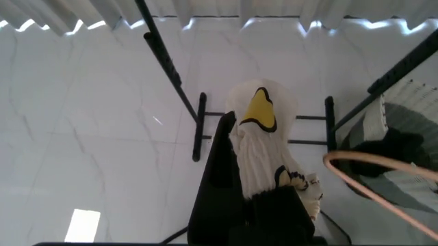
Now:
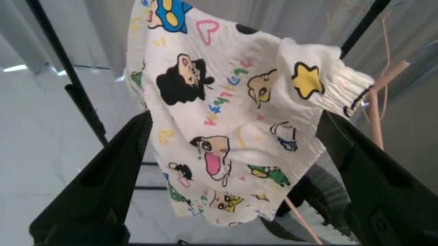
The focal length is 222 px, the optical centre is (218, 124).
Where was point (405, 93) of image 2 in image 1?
out of view
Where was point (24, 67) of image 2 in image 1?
[103, 23]
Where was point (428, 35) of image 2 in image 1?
out of view
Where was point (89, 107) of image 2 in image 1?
[166, 57]
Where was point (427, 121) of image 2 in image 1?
out of view
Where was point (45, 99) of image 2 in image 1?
[123, 53]
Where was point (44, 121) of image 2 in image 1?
[125, 74]
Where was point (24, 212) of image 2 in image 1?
[121, 153]
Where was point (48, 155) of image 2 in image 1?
[132, 105]
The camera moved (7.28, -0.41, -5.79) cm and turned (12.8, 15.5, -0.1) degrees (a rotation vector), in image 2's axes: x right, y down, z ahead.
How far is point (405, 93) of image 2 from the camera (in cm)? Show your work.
In image 1: out of view, so can't triangulate
Depth by eye ≈ 137.3 cm
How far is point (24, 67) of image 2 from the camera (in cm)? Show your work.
In image 1: (103, 23)
Lens distortion: small
With the camera's turn undone = (103, 23) rotated by (-12.8, -15.5, 0.1) degrees = (27, 65)
Shift in x = 27 - 24 = 3 px, too small to triangulate
Depth by eye ≈ 144.9 cm
